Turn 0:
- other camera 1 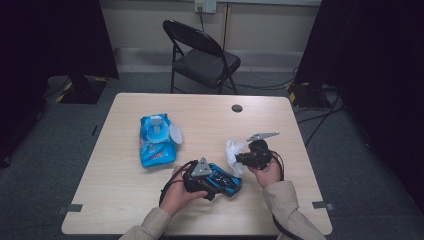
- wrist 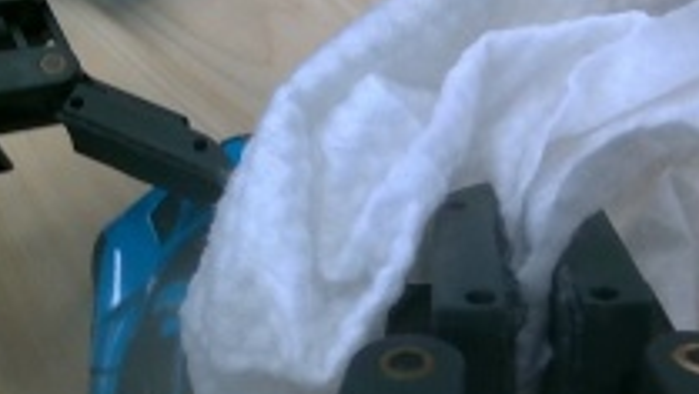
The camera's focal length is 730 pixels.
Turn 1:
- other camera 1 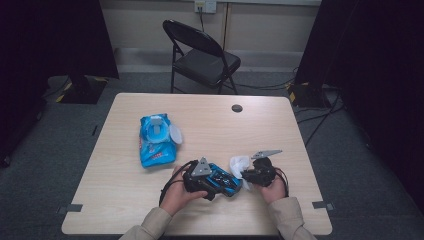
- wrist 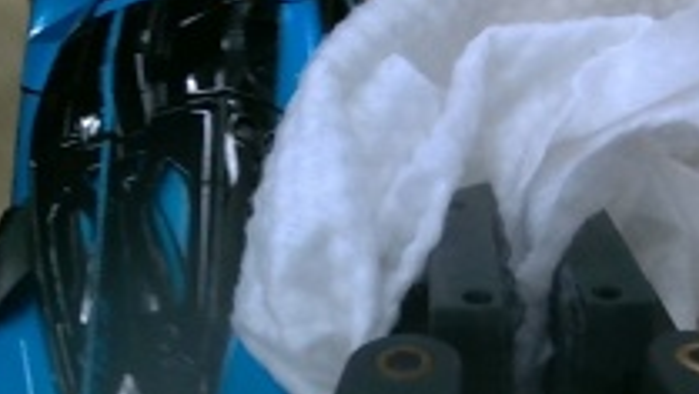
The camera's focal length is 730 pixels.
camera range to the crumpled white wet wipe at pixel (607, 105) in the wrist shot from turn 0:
8.1 centimetres.
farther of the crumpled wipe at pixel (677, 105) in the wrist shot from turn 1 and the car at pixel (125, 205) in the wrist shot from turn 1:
The car.
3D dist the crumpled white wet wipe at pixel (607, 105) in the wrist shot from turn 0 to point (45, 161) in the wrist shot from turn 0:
21.6 centimetres.
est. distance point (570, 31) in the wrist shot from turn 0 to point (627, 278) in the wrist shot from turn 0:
3.5 centimetres.
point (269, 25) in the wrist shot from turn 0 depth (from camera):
24.6 centimetres.
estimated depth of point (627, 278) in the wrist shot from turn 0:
6.5 centimetres.
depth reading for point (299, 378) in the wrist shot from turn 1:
7.4 centimetres.
